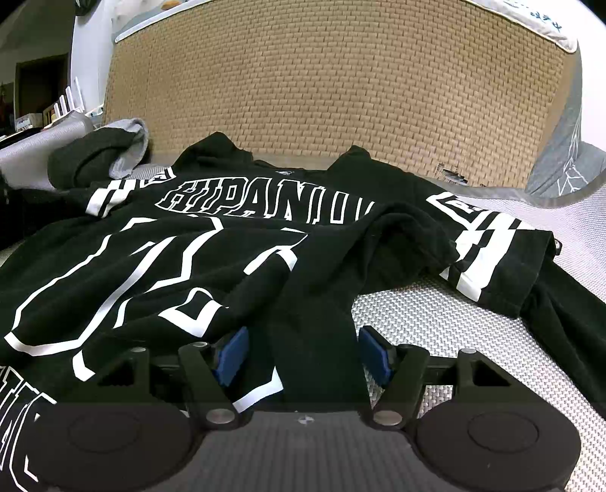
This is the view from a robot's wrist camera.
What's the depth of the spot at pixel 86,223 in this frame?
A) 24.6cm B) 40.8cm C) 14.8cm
A
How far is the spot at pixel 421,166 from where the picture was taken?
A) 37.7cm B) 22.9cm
A
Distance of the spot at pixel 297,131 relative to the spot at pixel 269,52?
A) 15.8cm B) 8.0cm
A
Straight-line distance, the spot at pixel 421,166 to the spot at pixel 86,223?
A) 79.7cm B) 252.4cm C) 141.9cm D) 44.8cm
D
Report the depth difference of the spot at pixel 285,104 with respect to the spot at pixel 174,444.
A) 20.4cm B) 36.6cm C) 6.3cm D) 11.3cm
B
